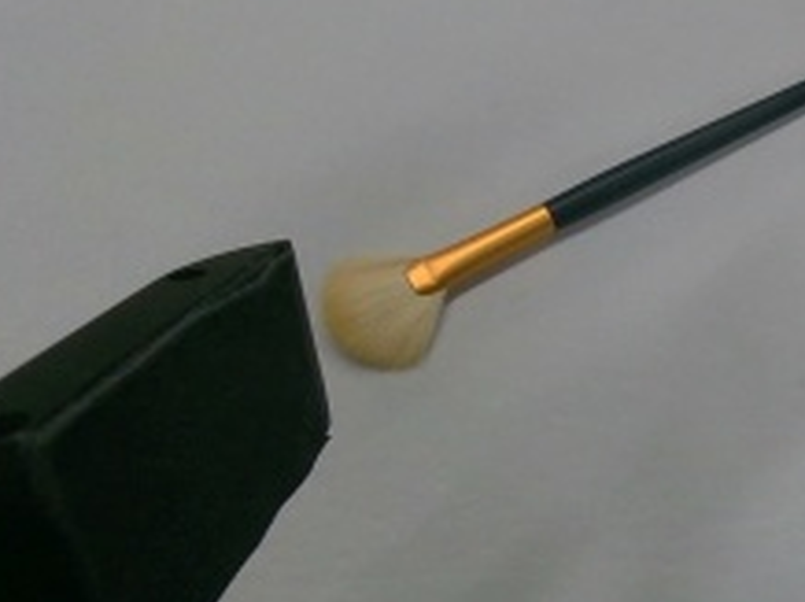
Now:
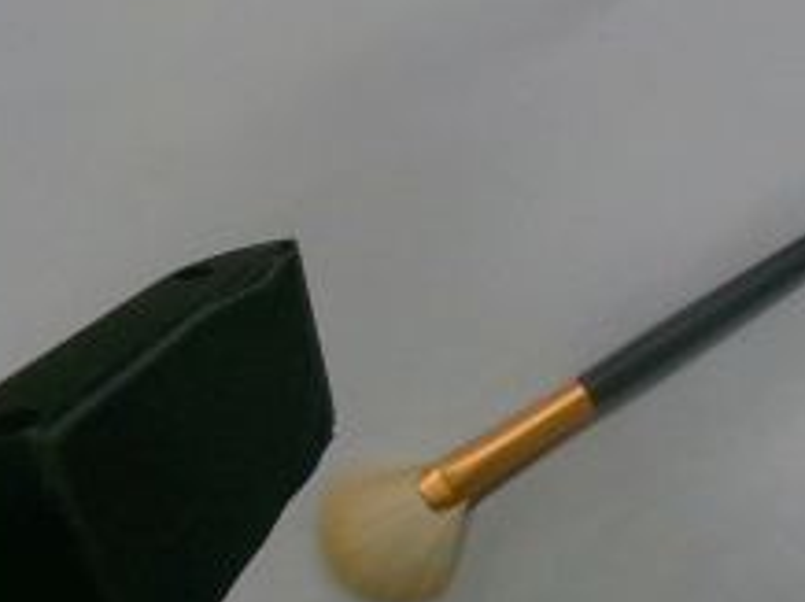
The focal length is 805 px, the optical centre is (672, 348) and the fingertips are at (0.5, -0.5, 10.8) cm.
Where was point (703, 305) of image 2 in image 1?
[646, 156]
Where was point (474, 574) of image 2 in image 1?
[449, 355]
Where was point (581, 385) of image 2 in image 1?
[544, 207]
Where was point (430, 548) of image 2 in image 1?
[413, 323]
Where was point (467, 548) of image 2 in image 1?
[443, 332]
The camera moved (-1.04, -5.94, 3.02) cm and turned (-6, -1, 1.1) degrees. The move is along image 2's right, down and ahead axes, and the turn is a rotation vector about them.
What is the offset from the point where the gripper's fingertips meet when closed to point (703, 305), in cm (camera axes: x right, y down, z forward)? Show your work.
Same point in image 1: (646, 156)
Lens distortion: small
Without the rotation = (646, 156) rotated by (6, 1, -1.1) degrees = (655, 65)
Shift in y = 65 - 305 = -240 px
Pixels from centre = 65 - 348 = -283 px
Depth = (focal length × move down - pixels from centre × move ahead) / shift = (805 × (-5.94) - (-283) × 3.02) / (-240) = (-4781.7 - (-854.66)) / (-240) = -3927.04 / (-240) = 16.4 cm
Right of the camera = (x - centre x) × depth / focal length = (703 - 672) × 16.4 / 805 = 0.6 cm
Down from the camera = (y - centre y) × depth / focal length = (305 - 348) × 16.4 / 805 = -0.9 cm
From the fingertips = (right, down, depth) - fingertips = (0.6, -0.9, 16.4) - (0.5, -0.5, 10.8) = (0.1, -0.4, 5.6) cm
Between the fingers? no
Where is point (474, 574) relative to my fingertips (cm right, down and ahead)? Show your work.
Same point in image 1: (449, 355)
Lens distortion: small
Without the rotation = (449, 355) rotated by (6, 1, -1.1) degrees = (463, 275)
Shift in y = 275 - 574 = -299 px
Pixels from centre = 275 - 348 = -73 px
Depth = (focal length × move down - pixels from centre × move ahead) / shift = (805 × (-5.94) - (-73) × 3.02) / (-299) = (-4781.7 - (-220.46)) / (-299) = -4561.24 / (-299) = 15.3 cm
Right of the camera = (x - centre x) × depth / focal length = (474 - 672) × 15.3 / 805 = -3.8 cm
Down from the camera = (y - centre y) × depth / focal length = (574 - 348) × 15.3 / 805 = 4.3 cm
From the fingertips = (right, down, depth) - fingertips = (-3.8, 4.3, 15.3) - (0.5, -0.5, 10.8) = (-4.3, 4.8, 4.5) cm
Between the fingers? no
